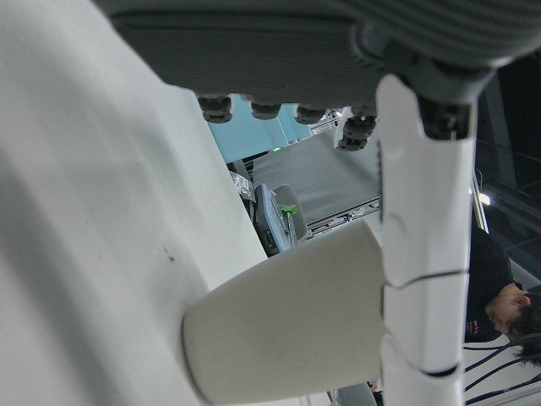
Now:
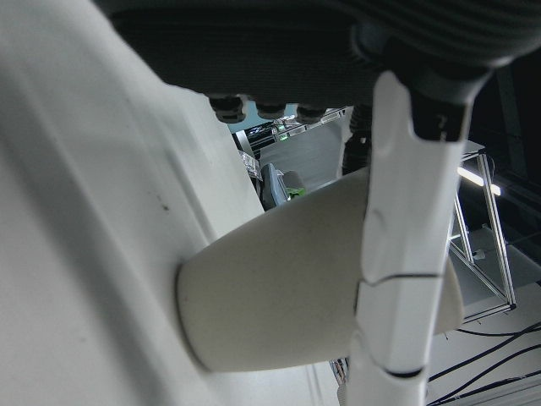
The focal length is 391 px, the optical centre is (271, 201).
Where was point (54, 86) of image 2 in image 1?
[82, 171]
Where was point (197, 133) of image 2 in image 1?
[196, 174]
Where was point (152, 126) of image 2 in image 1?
[158, 181]
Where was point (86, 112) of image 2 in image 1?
[106, 187]
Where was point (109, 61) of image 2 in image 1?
[121, 130]
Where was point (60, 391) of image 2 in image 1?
out of view
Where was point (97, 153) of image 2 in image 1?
[116, 223]
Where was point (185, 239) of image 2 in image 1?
[188, 284]
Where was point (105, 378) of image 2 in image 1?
out of view
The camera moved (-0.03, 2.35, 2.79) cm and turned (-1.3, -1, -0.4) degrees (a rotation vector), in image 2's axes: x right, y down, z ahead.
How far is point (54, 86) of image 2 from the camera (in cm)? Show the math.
In image 1: (82, 171)
Lens distortion: small
With the camera's turn undone = (82, 171) rotated by (1.3, 1, 0.4) degrees = (90, 161)
Disparity in y = 161 - 86 = 75 px
Pixels from centre = 161 - 201 = -40 px
Depth = (focal length × move down - pixels from centre × move ahead) / disparity = (391 × 2.35 - (-40) × 2.79) / 75 = (918.85 - (-111.6)) / 75 = 1030.45 / 75 = 13.7 cm
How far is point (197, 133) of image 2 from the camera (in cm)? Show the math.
In image 1: (196, 174)
Lens distortion: small
With the camera's turn undone = (196, 174) rotated by (1.3, 1, 0.4) degrees = (203, 165)
Disparity in y = 165 - 133 = 32 px
Pixels from centre = 165 - 201 = -36 px
Depth = (focal length × move down - pixels from centre × move ahead) / disparity = (391 × 2.35 - (-36) × 2.79) / 32 = (918.85 - (-100.44)) / 32 = 1019.29 / 32 = 31.9 cm
